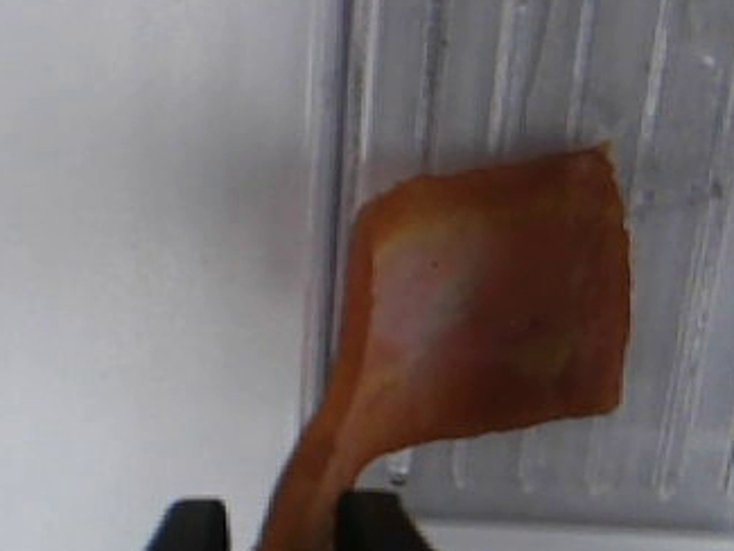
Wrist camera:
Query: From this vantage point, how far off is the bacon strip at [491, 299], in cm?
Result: 17.1
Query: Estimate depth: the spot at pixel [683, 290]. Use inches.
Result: 7.0
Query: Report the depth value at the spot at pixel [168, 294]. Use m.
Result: 0.173
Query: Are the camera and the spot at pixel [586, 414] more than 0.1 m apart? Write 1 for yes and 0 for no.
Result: 1
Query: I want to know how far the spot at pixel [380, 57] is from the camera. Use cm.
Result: 16.4
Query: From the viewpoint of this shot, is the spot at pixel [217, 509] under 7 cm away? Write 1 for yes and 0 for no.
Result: 0
